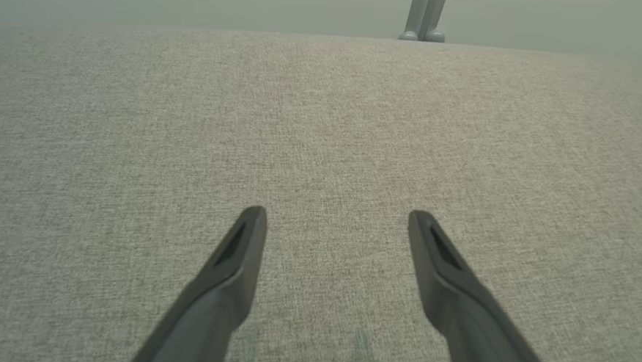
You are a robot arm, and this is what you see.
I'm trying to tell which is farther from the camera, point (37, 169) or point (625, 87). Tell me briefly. Looks like point (625, 87).
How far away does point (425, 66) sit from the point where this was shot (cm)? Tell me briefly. The depth is 31 cm.
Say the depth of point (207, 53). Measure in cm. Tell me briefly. Point (207, 53) sits about 28 cm away.
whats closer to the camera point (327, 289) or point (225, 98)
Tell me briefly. Should be point (327, 289).
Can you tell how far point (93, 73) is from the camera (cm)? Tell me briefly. I'd estimate 25 cm.
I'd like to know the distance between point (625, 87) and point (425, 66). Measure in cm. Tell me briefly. That's roughly 20 cm.
